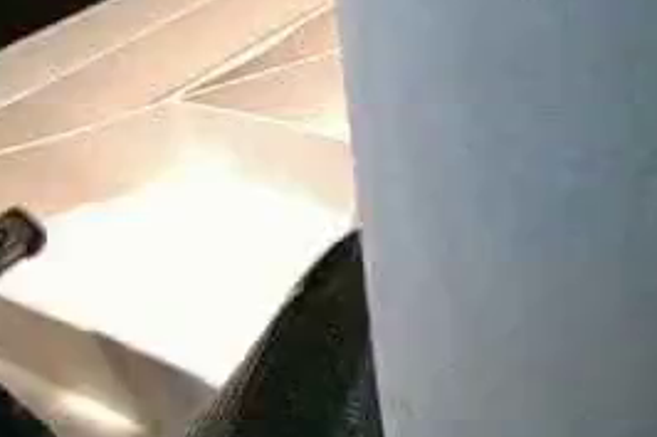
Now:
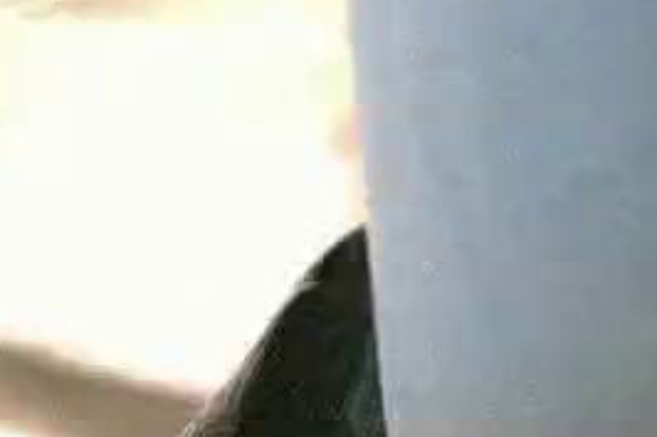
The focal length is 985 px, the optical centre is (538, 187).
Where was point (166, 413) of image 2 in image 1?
out of view
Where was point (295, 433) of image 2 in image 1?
on the gripper
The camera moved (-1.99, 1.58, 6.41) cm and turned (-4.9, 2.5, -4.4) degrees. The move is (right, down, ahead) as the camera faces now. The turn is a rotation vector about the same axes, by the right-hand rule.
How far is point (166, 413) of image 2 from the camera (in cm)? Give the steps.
Match in image 1: out of view, so can't triangulate
Depth: about 16.6 cm
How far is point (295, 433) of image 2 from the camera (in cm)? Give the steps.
Match in image 1: it moves with the camera, so can't triangulate
Depth: about 6.8 cm
